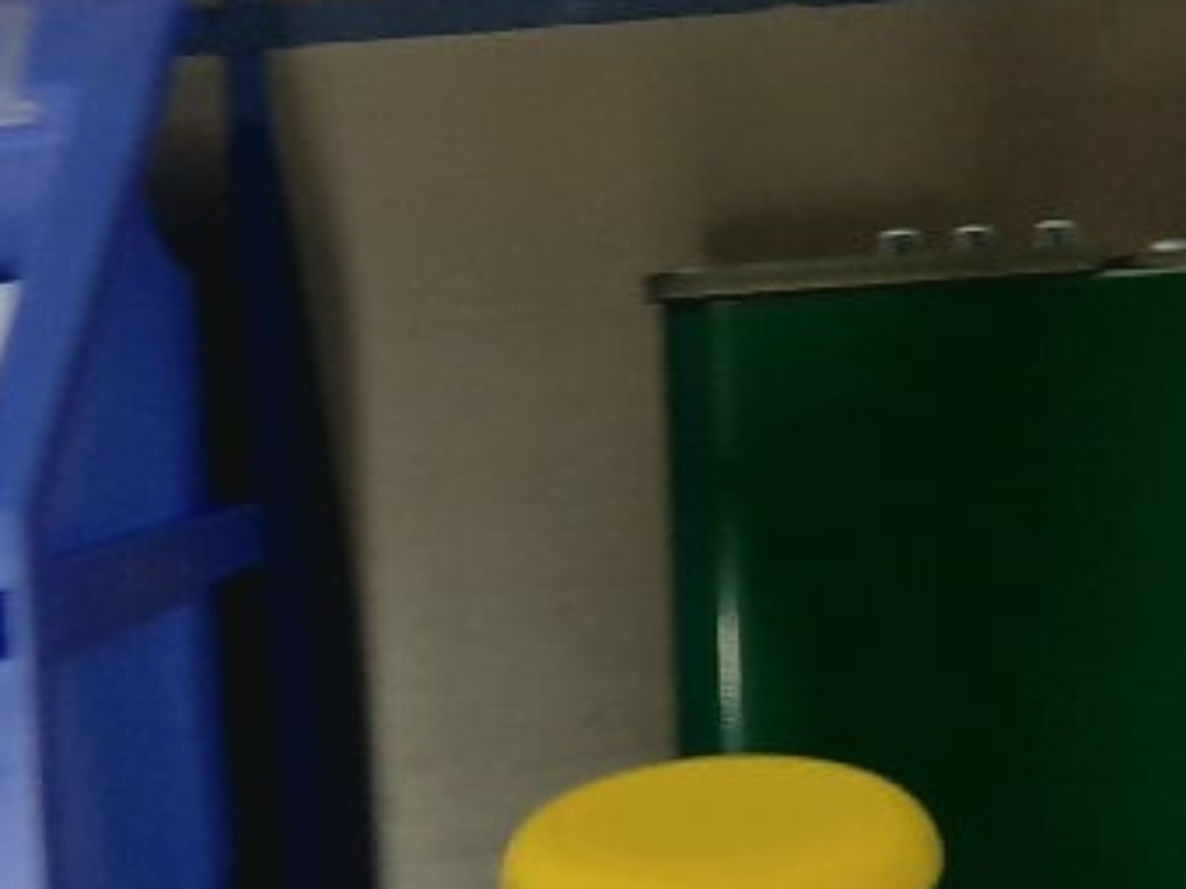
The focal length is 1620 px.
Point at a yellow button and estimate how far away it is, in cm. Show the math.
Position in the image: (739, 855)
Edges: (505, 859), (939, 859)
Apparent span = 939 - 505 = 434 px
Actual span: about 4.1 cm
Depth = focal length * actual span / apparent span = 1620 * 4.1 / 434 = 15.3 cm
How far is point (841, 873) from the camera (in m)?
0.146
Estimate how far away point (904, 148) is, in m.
0.360
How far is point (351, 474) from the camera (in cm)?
37.1
